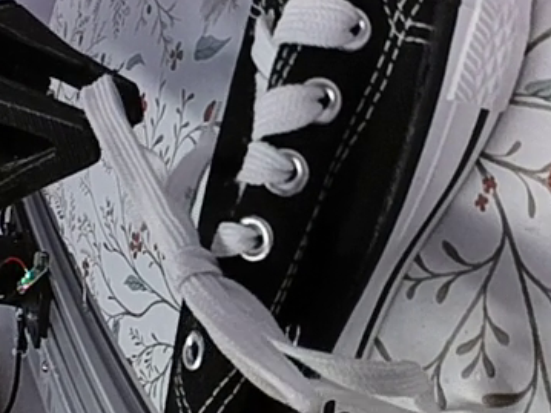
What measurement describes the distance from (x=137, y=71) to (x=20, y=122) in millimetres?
163

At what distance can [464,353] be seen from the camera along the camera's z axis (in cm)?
12.4

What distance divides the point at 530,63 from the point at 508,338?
0.067m

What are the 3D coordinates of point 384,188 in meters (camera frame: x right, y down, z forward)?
(0.023, -0.004, 0.110)

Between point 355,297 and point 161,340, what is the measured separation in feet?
0.523

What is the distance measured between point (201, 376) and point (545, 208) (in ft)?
0.299

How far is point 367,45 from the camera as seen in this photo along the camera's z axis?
106 millimetres

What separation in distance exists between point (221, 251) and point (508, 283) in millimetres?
68

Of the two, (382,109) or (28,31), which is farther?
(28,31)

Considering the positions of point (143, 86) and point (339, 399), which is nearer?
point (339, 399)

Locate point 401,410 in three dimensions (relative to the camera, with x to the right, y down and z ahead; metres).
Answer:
(0.029, 0.049, 0.117)

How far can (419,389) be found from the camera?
117 millimetres

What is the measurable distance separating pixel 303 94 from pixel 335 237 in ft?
0.110

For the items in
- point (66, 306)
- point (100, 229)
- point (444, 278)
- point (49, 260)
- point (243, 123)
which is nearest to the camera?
point (444, 278)

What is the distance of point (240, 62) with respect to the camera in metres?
0.161

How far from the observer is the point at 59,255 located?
16.22 inches

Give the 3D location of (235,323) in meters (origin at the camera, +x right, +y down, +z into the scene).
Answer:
(-0.008, 0.024, 0.108)

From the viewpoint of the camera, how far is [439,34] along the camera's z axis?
97mm

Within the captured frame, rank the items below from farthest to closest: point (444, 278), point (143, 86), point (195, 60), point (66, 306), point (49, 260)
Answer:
point (49, 260) → point (66, 306) → point (143, 86) → point (195, 60) → point (444, 278)

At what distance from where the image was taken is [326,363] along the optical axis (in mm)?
105

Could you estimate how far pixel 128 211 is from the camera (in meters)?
0.296

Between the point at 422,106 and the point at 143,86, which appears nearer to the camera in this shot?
the point at 422,106

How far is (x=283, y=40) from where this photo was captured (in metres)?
0.106
